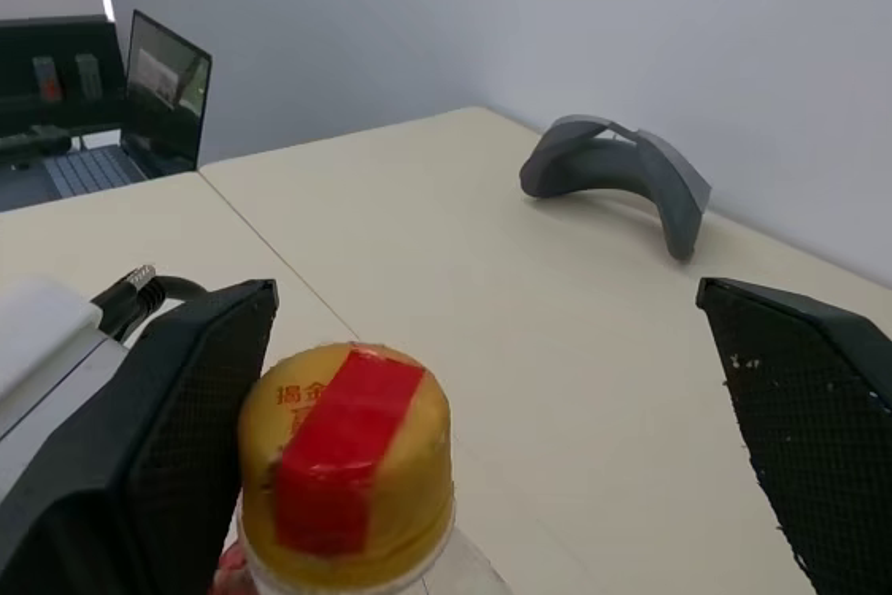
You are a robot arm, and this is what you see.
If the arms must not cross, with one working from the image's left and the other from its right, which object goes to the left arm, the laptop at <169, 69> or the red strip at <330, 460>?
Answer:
the laptop
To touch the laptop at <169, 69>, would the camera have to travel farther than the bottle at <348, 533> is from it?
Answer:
yes
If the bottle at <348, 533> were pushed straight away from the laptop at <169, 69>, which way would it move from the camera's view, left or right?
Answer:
right
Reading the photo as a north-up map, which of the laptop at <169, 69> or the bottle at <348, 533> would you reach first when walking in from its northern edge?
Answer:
the laptop
